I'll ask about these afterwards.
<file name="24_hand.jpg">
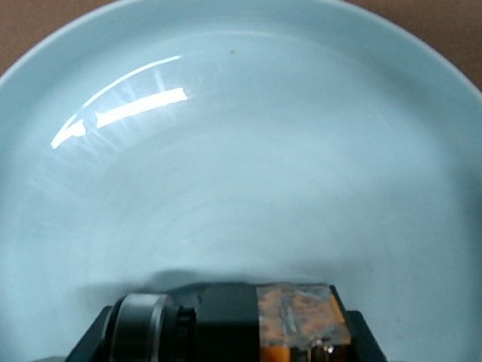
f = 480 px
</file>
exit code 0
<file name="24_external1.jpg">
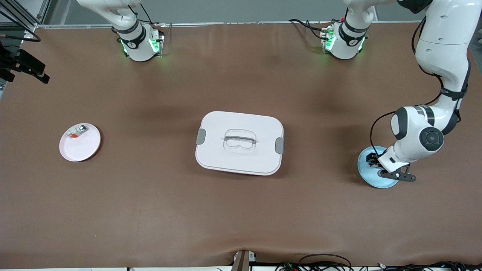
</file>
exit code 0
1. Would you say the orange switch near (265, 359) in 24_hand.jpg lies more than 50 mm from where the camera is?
yep
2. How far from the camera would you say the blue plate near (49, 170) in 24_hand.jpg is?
The camera sees the blue plate near (49, 170) in 24_hand.jpg at a depth of 153 mm.
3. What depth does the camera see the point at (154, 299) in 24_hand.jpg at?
The distance from the camera to the point at (154, 299) in 24_hand.jpg is 142 mm.
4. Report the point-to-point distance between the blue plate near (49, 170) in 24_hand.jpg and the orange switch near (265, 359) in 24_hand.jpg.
The real-world distance between the blue plate near (49, 170) in 24_hand.jpg and the orange switch near (265, 359) in 24_hand.jpg is approximately 87 mm.
